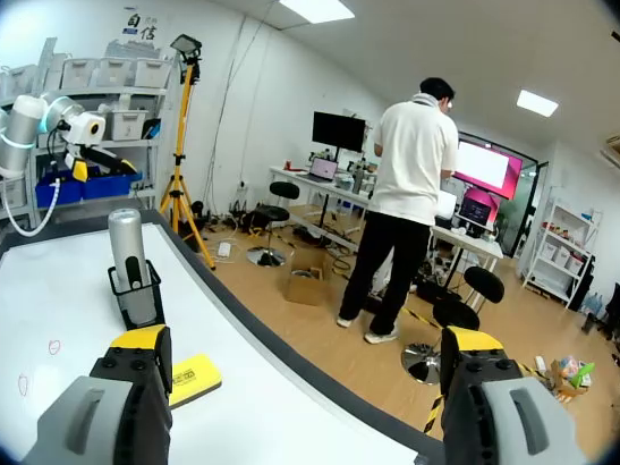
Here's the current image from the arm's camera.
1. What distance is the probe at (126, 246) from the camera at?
around 0.257 meters
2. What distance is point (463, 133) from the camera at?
around 4.746 meters
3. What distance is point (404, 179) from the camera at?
around 1.118 meters
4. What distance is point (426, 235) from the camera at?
around 1.166 meters
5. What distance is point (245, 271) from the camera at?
around 1.945 meters
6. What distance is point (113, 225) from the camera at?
around 0.242 meters
